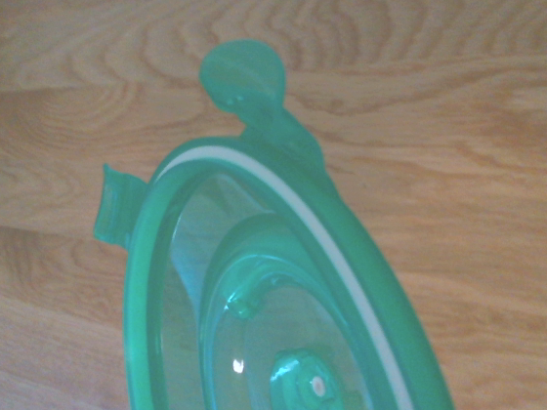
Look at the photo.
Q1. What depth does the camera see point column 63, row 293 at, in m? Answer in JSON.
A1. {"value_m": 0.380}

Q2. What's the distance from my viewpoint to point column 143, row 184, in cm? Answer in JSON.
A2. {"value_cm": 34.2}

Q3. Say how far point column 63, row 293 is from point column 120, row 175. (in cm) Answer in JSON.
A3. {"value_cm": 8.9}

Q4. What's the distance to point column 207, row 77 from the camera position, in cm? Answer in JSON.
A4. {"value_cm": 31.5}

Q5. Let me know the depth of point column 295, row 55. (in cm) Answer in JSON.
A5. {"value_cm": 28.3}

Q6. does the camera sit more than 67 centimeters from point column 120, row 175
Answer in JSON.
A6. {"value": false}

